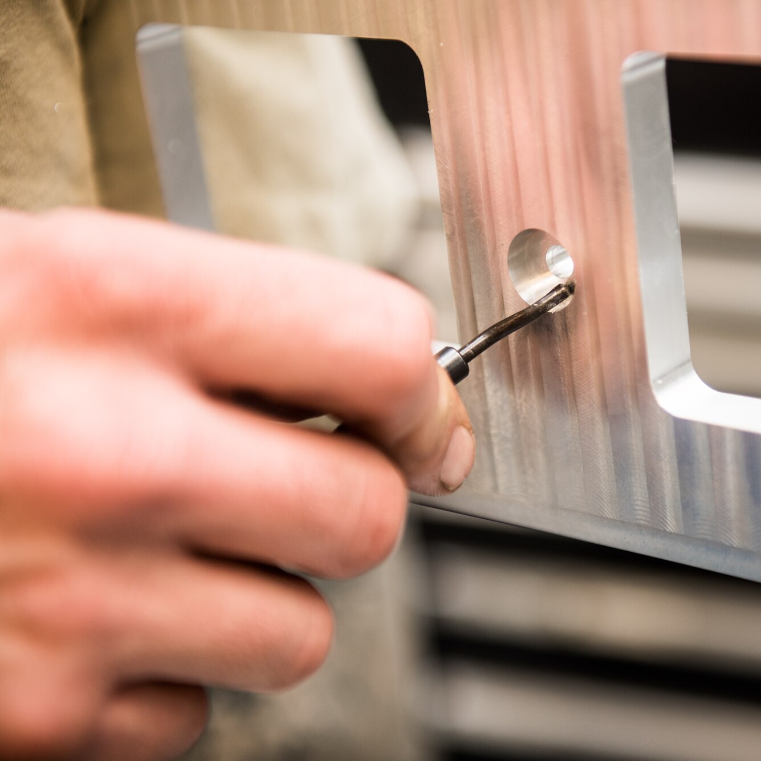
the circular hole in metal real width: 15 mm
estimated depth of the circular hole in metal: 304 mm
